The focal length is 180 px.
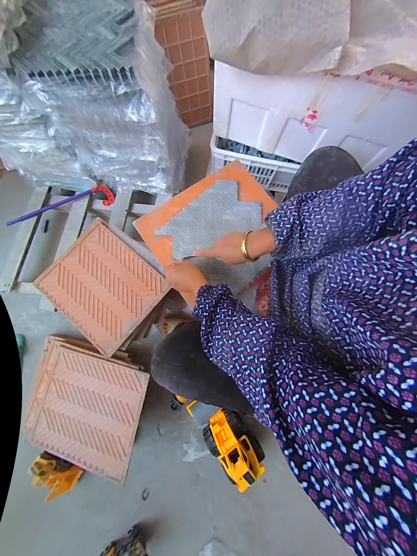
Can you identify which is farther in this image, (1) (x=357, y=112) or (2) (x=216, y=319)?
(1) (x=357, y=112)

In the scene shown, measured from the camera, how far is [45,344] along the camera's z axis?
630mm

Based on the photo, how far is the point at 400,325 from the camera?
153mm

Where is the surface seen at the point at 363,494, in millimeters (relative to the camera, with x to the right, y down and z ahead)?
(94, 131, 111)

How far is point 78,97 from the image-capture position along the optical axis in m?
0.412

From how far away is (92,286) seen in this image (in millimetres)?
568

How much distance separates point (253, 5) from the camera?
322 millimetres

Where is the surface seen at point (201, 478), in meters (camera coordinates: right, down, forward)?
(-0.022, 0.597, 0.544)

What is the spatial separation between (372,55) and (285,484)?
1.106 meters

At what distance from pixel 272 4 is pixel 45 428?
3.588 ft

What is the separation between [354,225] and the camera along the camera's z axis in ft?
0.926

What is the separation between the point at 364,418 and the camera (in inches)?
5.06

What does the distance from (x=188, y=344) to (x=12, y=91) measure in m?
0.656

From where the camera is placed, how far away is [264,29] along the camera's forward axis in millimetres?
331

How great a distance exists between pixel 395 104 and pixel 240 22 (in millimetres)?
351

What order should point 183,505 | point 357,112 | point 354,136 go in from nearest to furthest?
point 357,112 → point 354,136 → point 183,505

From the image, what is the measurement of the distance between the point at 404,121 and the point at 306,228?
1.268 ft

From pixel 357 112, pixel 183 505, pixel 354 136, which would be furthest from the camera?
pixel 183 505

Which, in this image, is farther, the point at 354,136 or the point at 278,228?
the point at 354,136

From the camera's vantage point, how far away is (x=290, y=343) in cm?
25.7

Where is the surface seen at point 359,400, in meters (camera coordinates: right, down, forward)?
(0.118, 0.095, 0.142)

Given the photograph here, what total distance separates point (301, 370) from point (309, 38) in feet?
1.800

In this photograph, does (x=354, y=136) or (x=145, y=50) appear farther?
(x=354, y=136)
